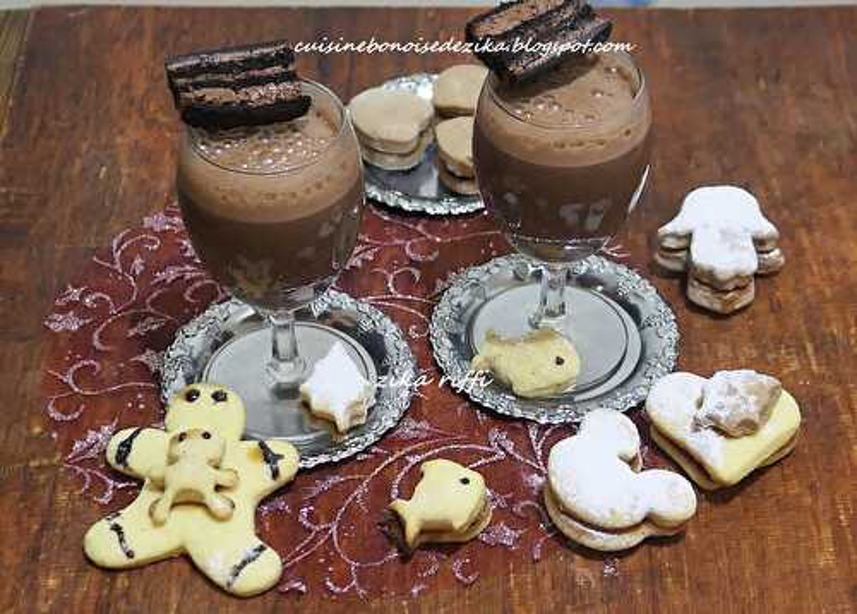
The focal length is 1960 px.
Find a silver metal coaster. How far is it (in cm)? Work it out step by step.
Pixel: (317, 330)
Edges: (165, 354), (412, 386)
Span in pixels = √((412 − 165)² + (386 − 354)²) = 249 px
Actual span ≈ 11.5 cm
Distance = focal length × actual span ÷ span in pixels = 1960 × 11.5 ÷ 249 = 90.5 cm
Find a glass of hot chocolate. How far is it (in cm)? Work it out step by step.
Pixel: (566, 184)
Edges: (563, 64), (576, 386)
Span in pixels = √((576 − 563)² + (386 − 64)²) = 322 px
Actual span ≈ 13.8 cm
Distance = focal length × actual span ÷ span in pixels = 1960 × 13.8 ÷ 322 = 84.0 cm
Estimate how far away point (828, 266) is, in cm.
94.7
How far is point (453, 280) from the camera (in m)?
0.944
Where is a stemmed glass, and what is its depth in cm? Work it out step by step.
Pixel: (273, 242)
Edges: (266, 434), (304, 81)
Span in pixels = √((304 − 266)² + (434 − 81)²) = 355 px
Actual span ≈ 14.8 cm
Distance = focal length × actual span ÷ span in pixels = 1960 × 14.8 ÷ 355 = 81.7 cm
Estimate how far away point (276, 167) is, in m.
0.799
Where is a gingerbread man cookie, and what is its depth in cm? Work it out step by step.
Pixel: (196, 493)
Edges: (175, 554), (230, 391)
Span in pixels = √((230 − 175)² + (554 − 391)²) = 172 px
Actual span ≈ 7.1 cm
Distance = focal length × actual span ÷ span in pixels = 1960 × 7.1 ÷ 172 = 80.9 cm
